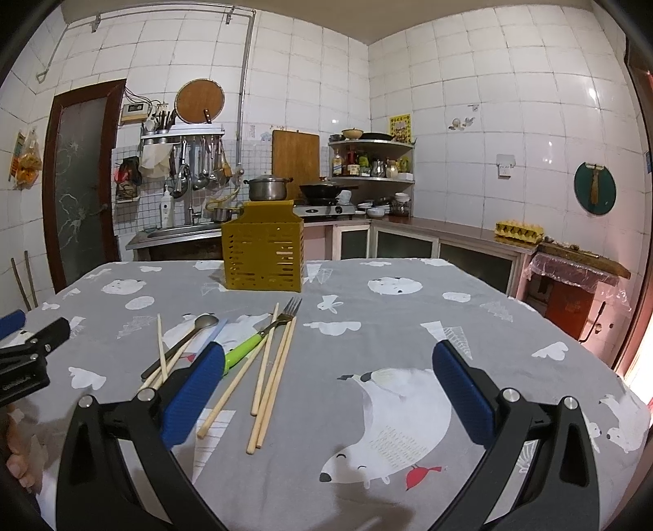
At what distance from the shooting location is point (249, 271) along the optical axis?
0.46m

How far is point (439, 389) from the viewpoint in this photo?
0.703 ft

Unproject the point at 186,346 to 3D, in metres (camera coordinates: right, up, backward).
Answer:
(-0.179, -0.100, -0.274)

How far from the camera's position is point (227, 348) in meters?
0.28

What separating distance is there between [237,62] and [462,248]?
6.771ft

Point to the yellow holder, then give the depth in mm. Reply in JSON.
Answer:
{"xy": [263, 257], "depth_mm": 454}

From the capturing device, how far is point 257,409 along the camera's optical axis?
0.19 metres

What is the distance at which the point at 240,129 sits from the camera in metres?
1.55

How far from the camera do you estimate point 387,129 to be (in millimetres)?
2103

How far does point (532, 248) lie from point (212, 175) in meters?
1.95

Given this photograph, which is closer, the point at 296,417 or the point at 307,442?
the point at 307,442

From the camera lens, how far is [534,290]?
1219 millimetres

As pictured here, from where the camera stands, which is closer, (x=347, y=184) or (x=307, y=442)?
(x=307, y=442)

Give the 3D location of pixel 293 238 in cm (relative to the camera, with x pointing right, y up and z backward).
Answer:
(-6.0, 5.3, -44.4)

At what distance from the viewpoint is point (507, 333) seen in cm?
29.4

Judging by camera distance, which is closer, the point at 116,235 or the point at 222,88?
the point at 116,235

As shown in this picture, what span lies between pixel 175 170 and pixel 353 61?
6.657 ft

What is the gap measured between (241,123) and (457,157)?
1648 mm
